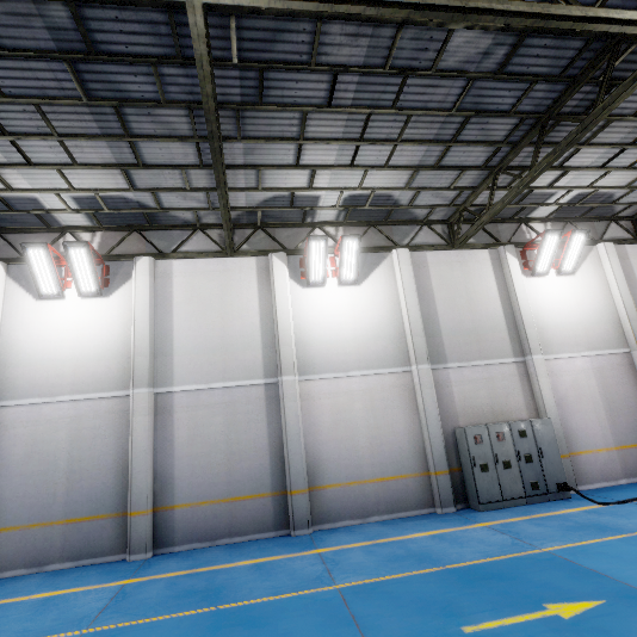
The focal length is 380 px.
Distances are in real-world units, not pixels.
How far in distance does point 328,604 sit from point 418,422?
6.26m

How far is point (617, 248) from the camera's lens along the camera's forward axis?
14358mm

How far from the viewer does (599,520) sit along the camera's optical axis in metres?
8.60

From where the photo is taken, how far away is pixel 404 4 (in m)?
5.19

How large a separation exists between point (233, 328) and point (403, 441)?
6.00 metres

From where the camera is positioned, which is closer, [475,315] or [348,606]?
[348,606]

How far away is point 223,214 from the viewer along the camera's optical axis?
9551mm

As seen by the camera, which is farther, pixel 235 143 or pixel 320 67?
pixel 235 143

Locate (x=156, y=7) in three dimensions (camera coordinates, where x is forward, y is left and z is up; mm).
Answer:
(5875, 2489, 4773)

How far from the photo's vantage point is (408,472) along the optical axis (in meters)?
10.9

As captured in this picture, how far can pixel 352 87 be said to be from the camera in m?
7.79

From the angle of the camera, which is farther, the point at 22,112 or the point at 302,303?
the point at 302,303

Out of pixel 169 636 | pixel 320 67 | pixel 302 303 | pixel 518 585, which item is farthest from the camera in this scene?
pixel 302 303

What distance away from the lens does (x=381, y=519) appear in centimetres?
1044

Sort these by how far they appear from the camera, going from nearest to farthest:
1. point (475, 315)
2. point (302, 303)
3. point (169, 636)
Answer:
point (169, 636) < point (302, 303) < point (475, 315)

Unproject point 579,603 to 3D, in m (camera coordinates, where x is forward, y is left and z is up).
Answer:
(5.24, -3.56, -3.89)

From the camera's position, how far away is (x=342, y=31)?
6.65m

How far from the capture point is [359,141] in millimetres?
9192

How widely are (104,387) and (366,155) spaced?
9300mm

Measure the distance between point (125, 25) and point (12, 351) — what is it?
28.3ft

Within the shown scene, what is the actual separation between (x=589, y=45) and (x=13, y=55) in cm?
1033

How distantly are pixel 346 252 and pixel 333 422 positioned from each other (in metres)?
5.07

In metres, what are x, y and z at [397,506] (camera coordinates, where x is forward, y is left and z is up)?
(10.60, -2.20, -5.23)
